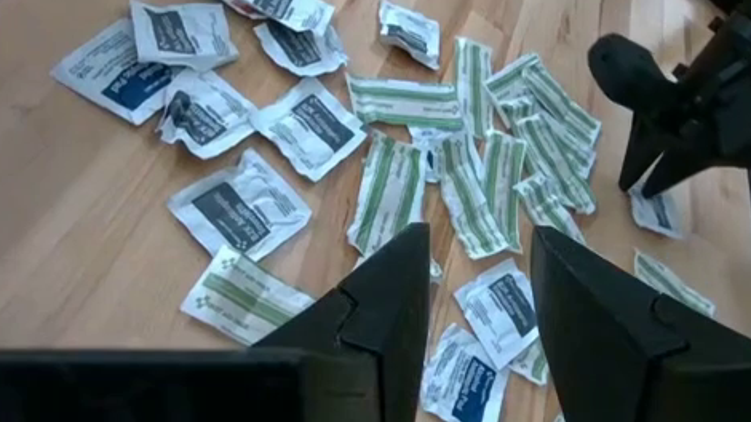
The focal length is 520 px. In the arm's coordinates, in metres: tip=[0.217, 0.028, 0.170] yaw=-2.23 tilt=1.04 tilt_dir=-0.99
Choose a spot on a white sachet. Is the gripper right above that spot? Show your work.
White sachet: at (182, 32)
Going straight down, the gripper lands at: (280, 399)
Offset right in the picture ≈ -0.091 m
Offset up in the picture ≈ 0.180 m
Picture right, in the arm's axes = (cos(yaw), sin(yaw)) = (cos(-2.23), sin(-2.23)) = (-0.612, -0.790)
Picture up, in the arm's axes = (-sin(yaw), cos(yaw)) = (0.790, -0.612)
Move = offset right * picture right + offset up * picture up = -0.091 * (-0.612, -0.790) + 0.180 * (0.790, -0.612) = (0.198, -0.038) m
New position = tip + move = (0.217, 0.028) + (0.198, -0.038) = (0.415, -0.010) m
Distance to move = sqrt(0.198^2 + (-0.038)^2) = 0.202 m
Lined up (within 0.02 m)? 0.202 >= 0.02, so no
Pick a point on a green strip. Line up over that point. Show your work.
Green strip: at (253, 304)
Going straight down, the gripper lands at: (280, 399)
Offset right in the picture ≈ -0.021 m
Offset up in the picture ≈ 0.039 m
Picture right, in the arm's axes = (cos(yaw), sin(yaw)) = (cos(-2.23), sin(-2.23)) = (-0.612, -0.790)
Picture up, in the arm's axes = (-sin(yaw), cos(yaw)) = (0.790, -0.612)
Move = offset right * picture right + offset up * picture up = -0.021 * (-0.612, -0.790) + 0.039 * (0.790, -0.612) = (0.044, -0.007) m
New position = tip + move = (0.217, 0.028) + (0.044, -0.007) = (0.261, 0.021) m
Distance to move = sqrt(0.044^2 + (-0.007)^2) = 0.045 m
Lined up to begin with (within 0.02 m)? 0.045 >= 0.02, so no
